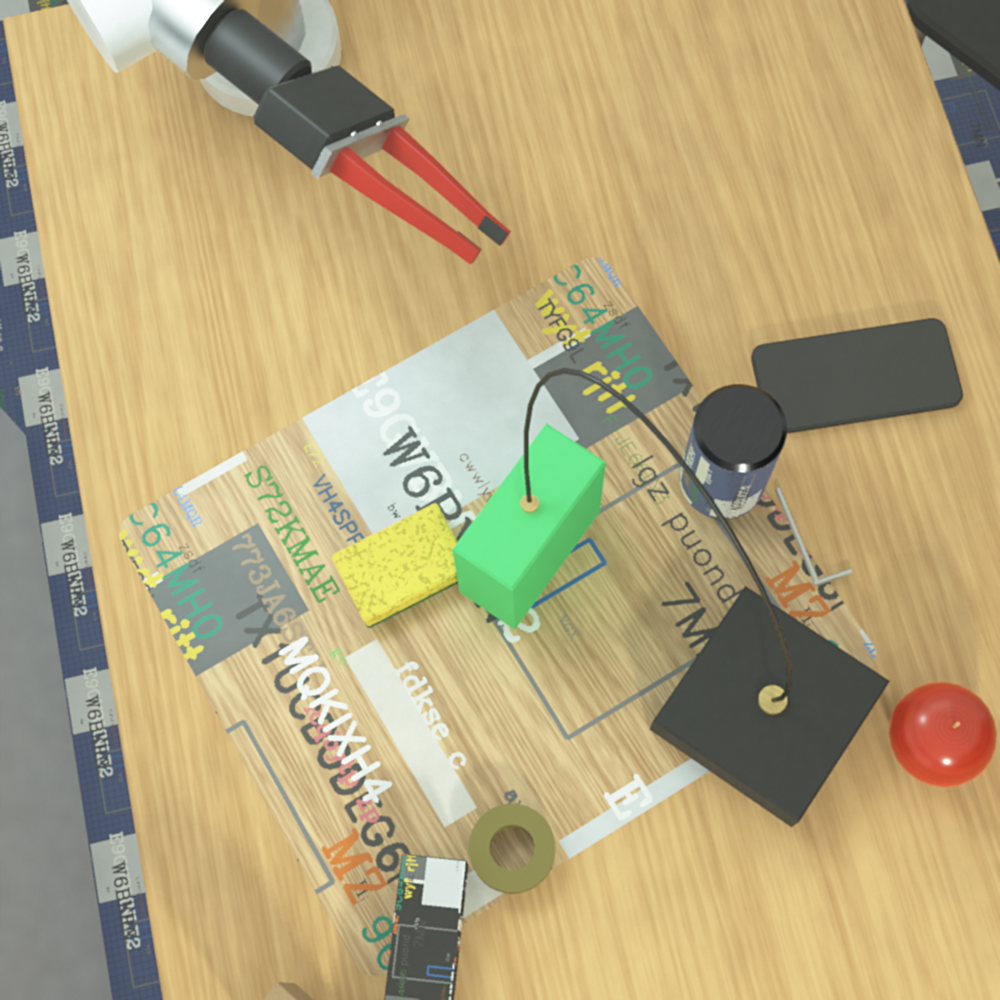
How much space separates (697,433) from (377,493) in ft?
0.870

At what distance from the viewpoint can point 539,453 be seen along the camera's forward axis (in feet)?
3.663

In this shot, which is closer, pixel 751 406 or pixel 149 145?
pixel 751 406

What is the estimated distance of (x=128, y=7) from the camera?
40.95 inches

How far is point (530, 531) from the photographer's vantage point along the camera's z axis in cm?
109.9

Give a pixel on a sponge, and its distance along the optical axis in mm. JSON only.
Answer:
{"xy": [399, 565], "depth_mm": 1193}

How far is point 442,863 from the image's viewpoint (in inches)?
43.90

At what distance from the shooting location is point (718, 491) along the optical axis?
3.812 feet

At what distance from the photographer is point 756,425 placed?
44.07 inches

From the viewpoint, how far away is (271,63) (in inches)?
41.21

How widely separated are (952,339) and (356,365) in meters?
0.474

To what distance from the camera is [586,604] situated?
1.208 m

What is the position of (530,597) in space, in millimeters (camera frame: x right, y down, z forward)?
(22, 72, 1175)

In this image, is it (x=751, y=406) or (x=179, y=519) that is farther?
(x=179, y=519)

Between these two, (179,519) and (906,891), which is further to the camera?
(179,519)

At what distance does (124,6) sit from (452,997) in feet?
2.291

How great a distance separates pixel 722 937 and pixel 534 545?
312 mm

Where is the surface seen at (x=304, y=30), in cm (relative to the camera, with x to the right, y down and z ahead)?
(-16.1, -38.8, 131.8)
